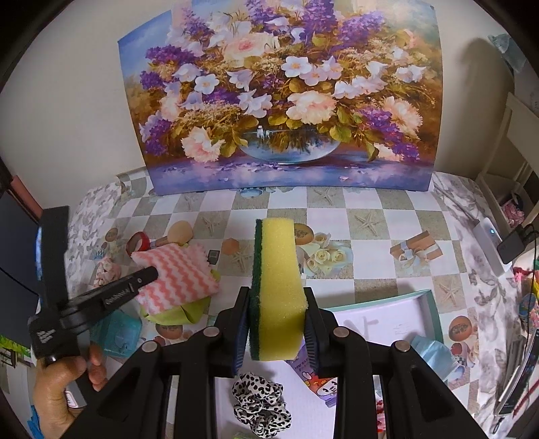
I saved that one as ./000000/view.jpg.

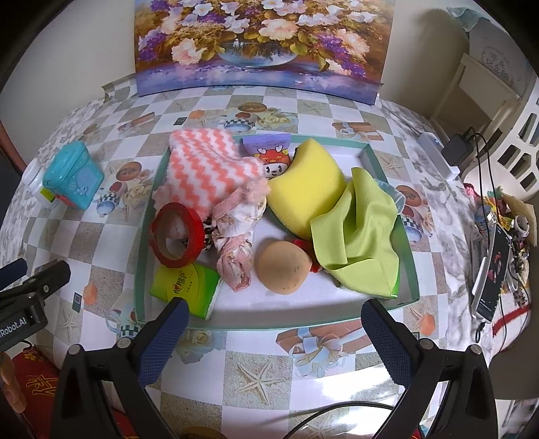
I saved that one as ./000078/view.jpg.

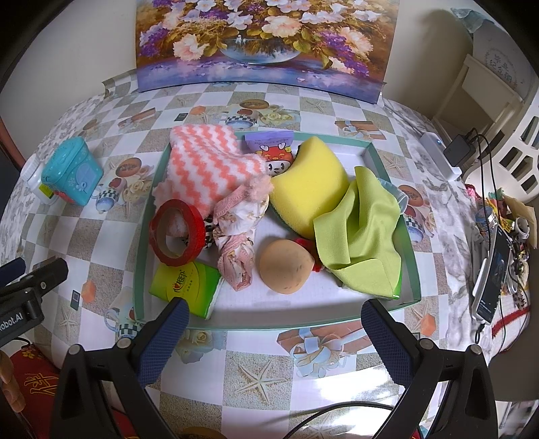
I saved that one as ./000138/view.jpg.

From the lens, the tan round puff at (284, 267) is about 18.3 centimetres away.
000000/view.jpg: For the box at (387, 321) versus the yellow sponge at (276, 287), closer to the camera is the yellow sponge.
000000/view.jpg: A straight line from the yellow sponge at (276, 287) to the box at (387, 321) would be 20.9 centimetres long.
